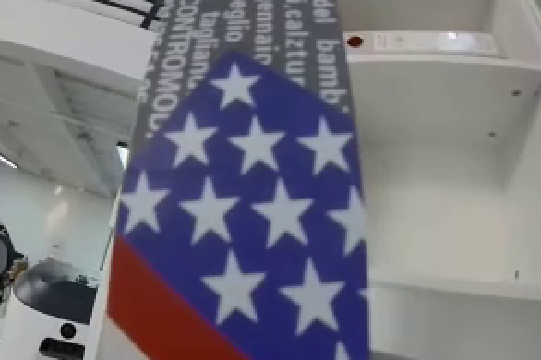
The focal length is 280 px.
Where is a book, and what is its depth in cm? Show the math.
Position in the image: (246, 277)
Edge pixels: (113, 250), (364, 250)
Span in the image = 364 - 113 = 251 px
Real span ≈ 5.3 cm
Distance from the camera = focal length * real span / span in the image = 280 * 5.3 / 251 = 5.9 cm
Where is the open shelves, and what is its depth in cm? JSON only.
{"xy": [503, 167], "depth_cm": 45.6}
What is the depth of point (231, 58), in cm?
7.0
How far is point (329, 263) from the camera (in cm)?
5.6
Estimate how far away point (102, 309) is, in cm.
42.3
